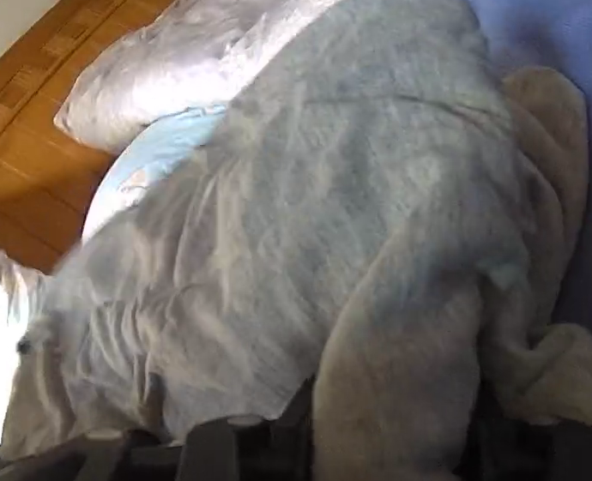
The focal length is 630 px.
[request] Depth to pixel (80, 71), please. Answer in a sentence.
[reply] The depth is 1292 millimetres.
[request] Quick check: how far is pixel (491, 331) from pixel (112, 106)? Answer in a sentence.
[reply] The distance is about 1090 millimetres.
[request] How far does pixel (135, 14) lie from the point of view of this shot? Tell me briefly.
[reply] 1431 millimetres, roughly.
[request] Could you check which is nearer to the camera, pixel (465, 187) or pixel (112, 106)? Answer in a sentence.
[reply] That's pixel (465, 187).
